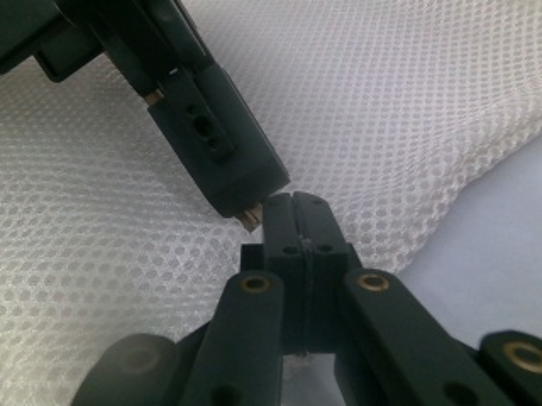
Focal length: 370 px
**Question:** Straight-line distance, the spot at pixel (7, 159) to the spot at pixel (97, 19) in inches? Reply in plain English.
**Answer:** Around 2.0 inches.

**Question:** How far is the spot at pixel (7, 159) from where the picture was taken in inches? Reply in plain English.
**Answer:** 4.4 inches.

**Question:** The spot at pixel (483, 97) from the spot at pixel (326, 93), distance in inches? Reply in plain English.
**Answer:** Roughly 2.5 inches in a straight line.

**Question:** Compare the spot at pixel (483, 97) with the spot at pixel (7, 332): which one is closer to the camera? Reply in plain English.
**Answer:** The nearer one is the spot at pixel (7, 332).

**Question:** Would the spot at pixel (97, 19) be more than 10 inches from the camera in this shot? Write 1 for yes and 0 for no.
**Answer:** 0

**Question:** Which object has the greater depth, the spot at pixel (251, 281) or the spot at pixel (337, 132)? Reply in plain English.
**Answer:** Farther: the spot at pixel (337, 132)

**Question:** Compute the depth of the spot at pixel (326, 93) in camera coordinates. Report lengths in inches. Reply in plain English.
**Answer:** Depth: 6.5 inches.

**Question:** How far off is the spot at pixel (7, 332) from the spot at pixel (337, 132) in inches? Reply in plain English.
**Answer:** About 4.5 inches.

